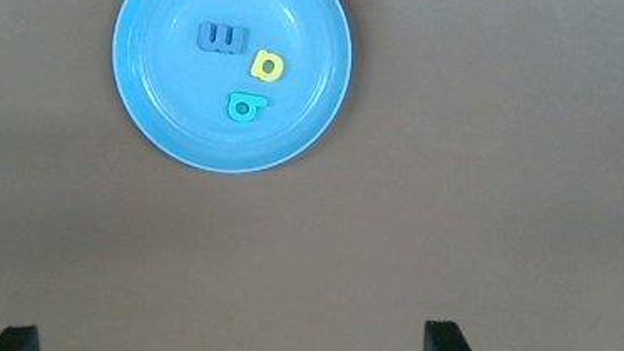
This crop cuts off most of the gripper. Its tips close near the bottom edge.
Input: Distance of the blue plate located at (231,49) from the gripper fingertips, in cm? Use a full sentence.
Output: Measured from the fingertips, the blue plate located at (231,49) is 40.0 cm away.
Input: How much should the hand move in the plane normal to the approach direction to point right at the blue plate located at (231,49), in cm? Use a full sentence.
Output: To center the blue plate located at (231,49) on the tool axis, the gripper moves 2.8 cm to the left and 6.3 cm up.
